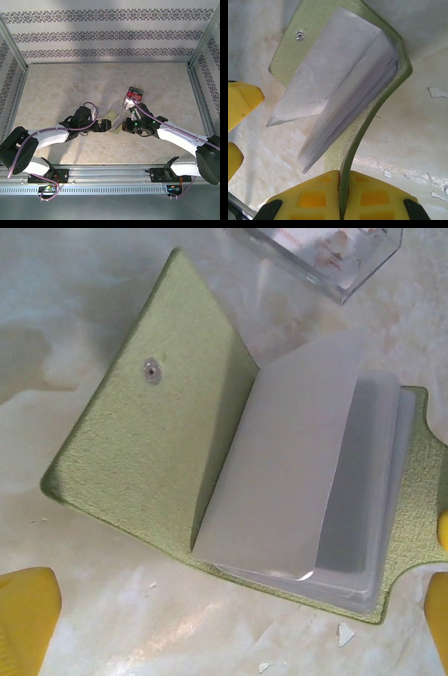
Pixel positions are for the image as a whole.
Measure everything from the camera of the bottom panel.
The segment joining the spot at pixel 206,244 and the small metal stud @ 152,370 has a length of ten centimetres.
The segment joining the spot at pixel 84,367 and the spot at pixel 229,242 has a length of twelve centimetres.
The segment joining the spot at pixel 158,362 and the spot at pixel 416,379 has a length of twenty-six centimetres.
